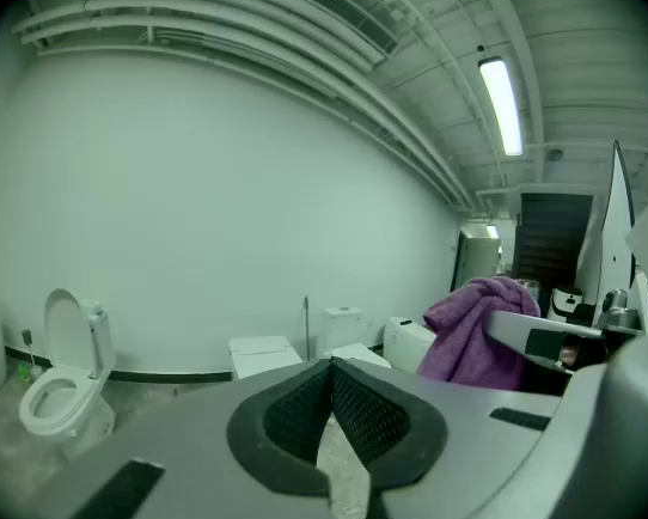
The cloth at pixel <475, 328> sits 0.14 metres from the camera.
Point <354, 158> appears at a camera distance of 1.80 metres.
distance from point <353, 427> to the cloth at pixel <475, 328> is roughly 0.16 metres
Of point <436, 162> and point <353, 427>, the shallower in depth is point <353, 427>.
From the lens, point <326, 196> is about 1.66 metres away.
